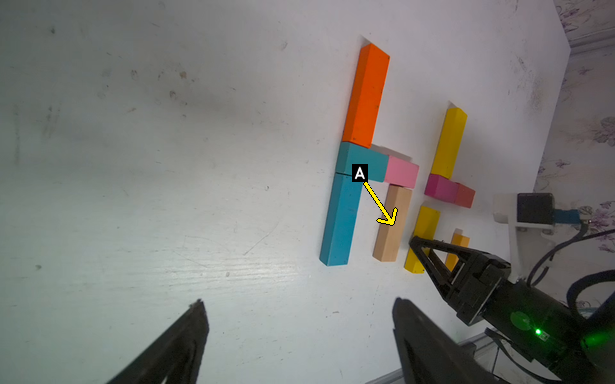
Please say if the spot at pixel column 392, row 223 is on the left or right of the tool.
right

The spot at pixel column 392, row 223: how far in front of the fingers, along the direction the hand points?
6.1 inches

